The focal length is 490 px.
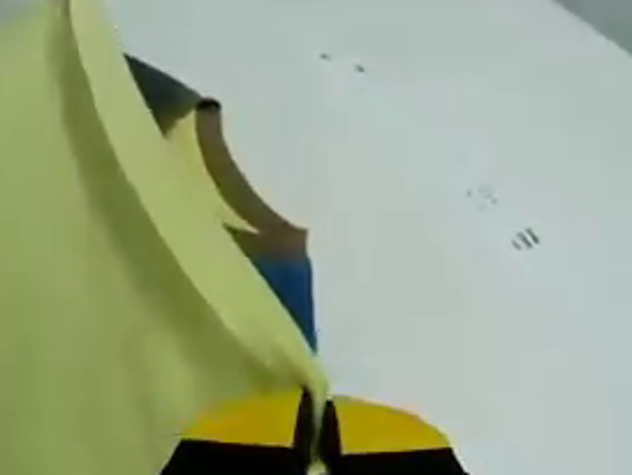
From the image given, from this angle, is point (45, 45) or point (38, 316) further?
point (45, 45)

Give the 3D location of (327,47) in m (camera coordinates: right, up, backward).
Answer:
(0.011, 0.169, -0.416)

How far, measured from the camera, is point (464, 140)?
1.193 ft

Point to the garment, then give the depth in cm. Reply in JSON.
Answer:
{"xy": [211, 179], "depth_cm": 27.5}

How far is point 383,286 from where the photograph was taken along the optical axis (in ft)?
0.843

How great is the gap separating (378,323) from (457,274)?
0.062 metres

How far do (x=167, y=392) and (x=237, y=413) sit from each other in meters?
0.088

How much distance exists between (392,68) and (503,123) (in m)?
0.111

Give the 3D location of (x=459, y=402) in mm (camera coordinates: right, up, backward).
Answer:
(68, -80, -220)

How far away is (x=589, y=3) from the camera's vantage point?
195.1 centimetres

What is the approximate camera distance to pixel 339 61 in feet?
1.320

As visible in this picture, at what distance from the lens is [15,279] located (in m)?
0.192

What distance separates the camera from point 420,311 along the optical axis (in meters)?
0.251

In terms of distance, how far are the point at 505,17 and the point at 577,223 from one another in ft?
1.334

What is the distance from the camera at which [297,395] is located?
107 mm

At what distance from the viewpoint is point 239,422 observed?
9.5 centimetres

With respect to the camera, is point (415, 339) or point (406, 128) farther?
point (406, 128)

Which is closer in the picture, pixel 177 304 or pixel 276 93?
pixel 177 304
